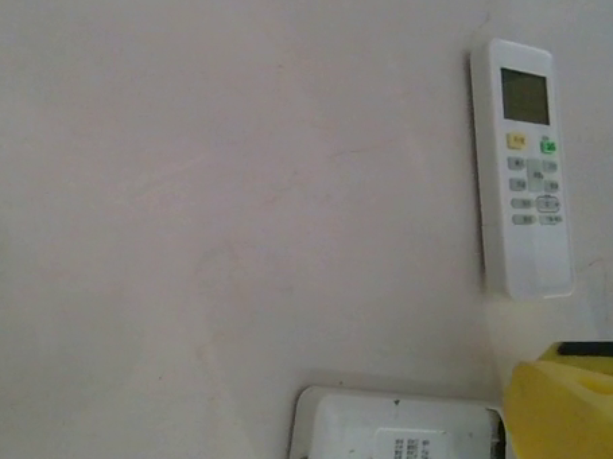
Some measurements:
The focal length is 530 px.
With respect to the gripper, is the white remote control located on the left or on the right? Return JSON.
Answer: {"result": "right"}
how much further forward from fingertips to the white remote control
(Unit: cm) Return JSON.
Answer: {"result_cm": 17.7}
